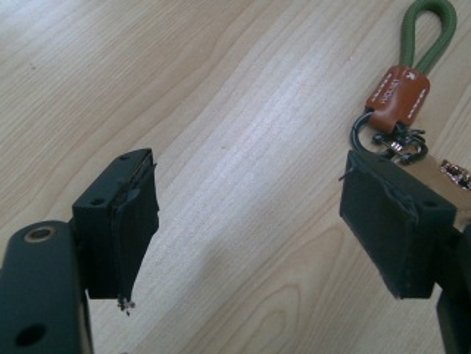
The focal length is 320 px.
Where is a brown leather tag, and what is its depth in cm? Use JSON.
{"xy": [395, 101], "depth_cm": 17.3}
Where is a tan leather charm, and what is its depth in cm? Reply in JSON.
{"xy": [467, 191], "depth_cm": 15.6}
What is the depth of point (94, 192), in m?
0.078
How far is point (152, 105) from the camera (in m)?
0.194
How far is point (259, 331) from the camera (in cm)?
15.1
